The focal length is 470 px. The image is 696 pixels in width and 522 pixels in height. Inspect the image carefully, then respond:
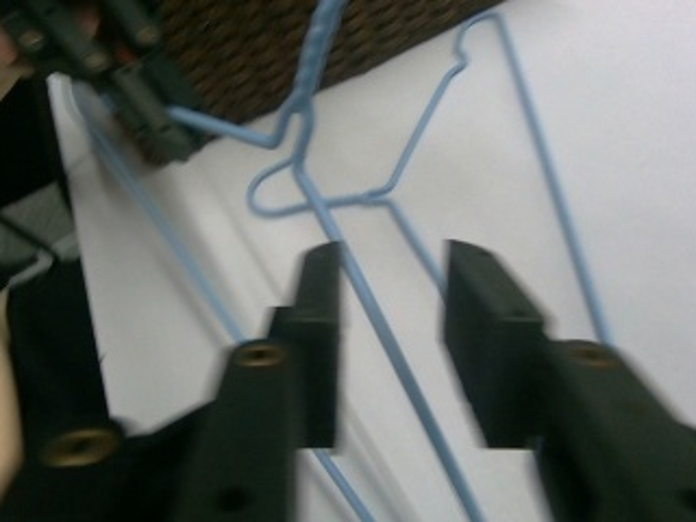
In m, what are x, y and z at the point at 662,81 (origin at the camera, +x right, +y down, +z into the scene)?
(0.209, -0.119, 0.310)

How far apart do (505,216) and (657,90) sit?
0.14 m

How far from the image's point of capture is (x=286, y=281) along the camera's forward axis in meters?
0.28

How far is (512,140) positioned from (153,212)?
25.6 centimetres

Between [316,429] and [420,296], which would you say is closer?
[316,429]

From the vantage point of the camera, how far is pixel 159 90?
0.20 m

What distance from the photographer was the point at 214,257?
0.31 meters

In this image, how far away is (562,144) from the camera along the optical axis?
0.975ft

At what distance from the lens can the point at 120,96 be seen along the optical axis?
0.625ft

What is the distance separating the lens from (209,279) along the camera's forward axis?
0.30 metres

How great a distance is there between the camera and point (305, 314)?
0.249ft

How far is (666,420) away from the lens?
5.6 centimetres

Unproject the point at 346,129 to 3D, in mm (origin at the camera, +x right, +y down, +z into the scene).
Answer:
(-1, -98, 352)

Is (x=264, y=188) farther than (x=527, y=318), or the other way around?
(x=264, y=188)

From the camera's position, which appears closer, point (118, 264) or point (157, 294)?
point (157, 294)

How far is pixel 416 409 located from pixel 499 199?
0.449 feet

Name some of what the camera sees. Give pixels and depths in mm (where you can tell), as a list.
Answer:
- hook [253,192]: 331 mm
- hanger wire [370,294]

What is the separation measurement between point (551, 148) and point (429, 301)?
0.434 feet
